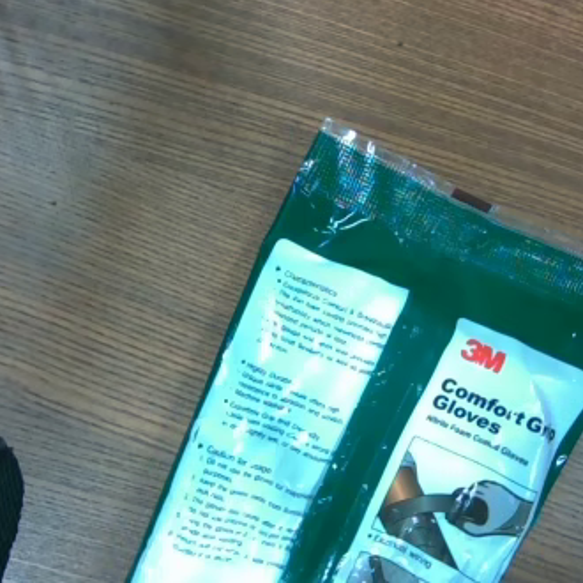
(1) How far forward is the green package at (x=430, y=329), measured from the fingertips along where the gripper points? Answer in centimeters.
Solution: Something like 11 centimeters.
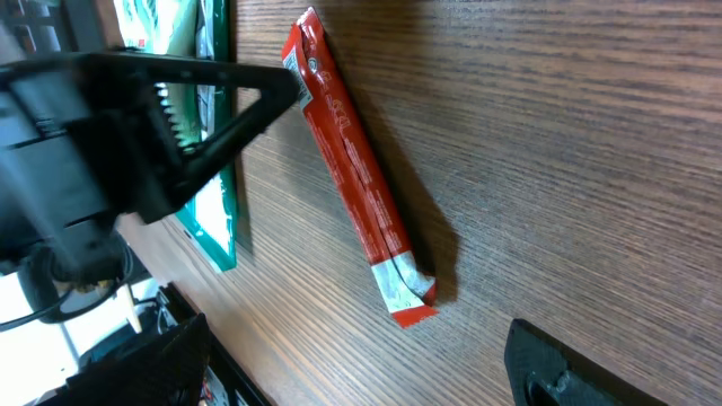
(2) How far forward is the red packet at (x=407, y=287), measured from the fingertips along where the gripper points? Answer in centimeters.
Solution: Something like 5 centimeters.
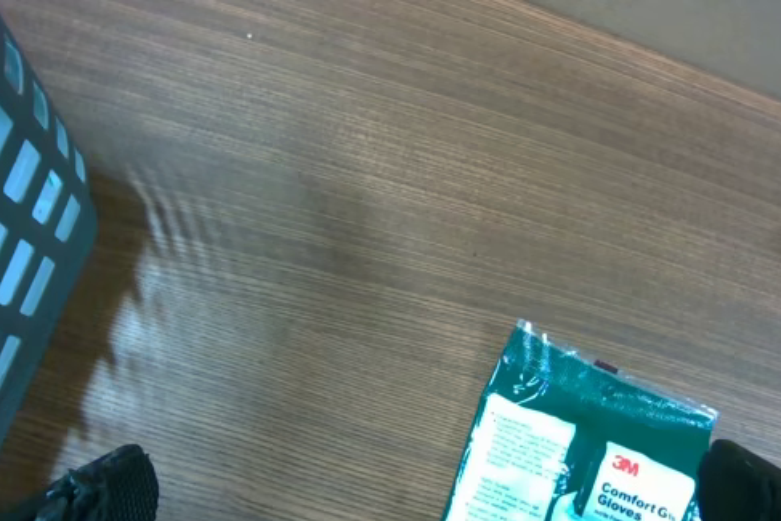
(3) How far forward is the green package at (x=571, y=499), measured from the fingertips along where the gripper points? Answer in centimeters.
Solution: Something like 13 centimeters.
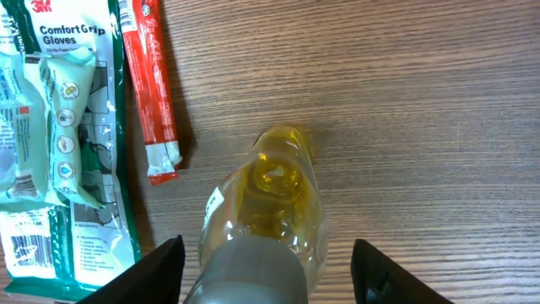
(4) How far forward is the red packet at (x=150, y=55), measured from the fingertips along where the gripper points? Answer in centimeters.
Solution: Something like 14 centimeters.
